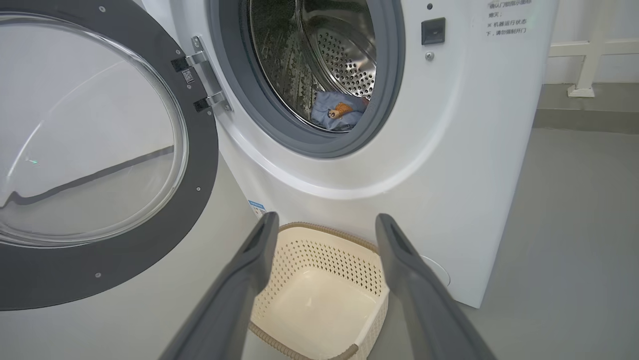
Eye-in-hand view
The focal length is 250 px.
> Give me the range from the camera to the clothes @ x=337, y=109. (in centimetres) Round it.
Looks like 45 cm.
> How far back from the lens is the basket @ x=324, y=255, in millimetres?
It's 536 mm away.
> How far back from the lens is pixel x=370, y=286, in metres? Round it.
Roughly 0.48 m from the viewpoint.
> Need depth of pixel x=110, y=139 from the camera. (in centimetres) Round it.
39 cm, roughly.
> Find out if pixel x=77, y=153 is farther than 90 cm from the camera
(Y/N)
N
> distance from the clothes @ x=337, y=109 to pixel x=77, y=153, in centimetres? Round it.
About 42 cm, straight-line.
